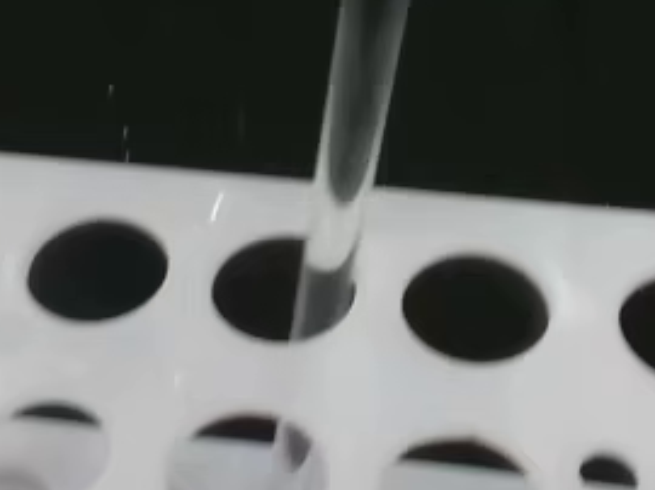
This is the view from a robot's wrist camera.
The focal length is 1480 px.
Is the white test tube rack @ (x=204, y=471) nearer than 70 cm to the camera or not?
Yes

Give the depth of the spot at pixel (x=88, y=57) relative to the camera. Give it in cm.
Around 37.6 cm.

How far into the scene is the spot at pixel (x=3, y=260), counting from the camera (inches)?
8.8 in.

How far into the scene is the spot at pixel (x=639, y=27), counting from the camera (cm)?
The depth is 38.3 cm.

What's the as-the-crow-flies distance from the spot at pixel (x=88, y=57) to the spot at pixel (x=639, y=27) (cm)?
I'd say 14.1 cm.

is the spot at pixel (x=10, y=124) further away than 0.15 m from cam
Yes

